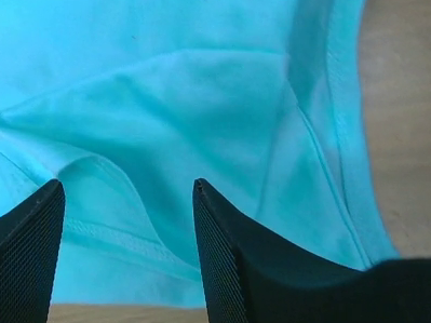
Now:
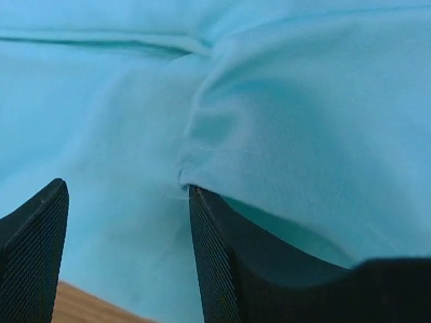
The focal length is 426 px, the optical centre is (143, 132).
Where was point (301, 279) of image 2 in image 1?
on the gripper
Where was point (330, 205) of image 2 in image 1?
hidden
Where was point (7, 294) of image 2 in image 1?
on the gripper
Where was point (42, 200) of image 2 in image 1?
on the gripper
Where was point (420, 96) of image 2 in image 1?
[79, 118]
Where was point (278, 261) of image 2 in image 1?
on the gripper
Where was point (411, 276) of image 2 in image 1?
on the gripper
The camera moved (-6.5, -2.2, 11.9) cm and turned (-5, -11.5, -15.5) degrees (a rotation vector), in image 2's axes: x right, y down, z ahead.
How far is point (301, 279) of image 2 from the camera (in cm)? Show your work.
Match in image 1: it moves with the camera, so can't triangulate
Estimated depth: about 6.5 cm
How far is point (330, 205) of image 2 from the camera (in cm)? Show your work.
Match in image 1: hidden, so can't triangulate
Estimated depth: about 13.8 cm
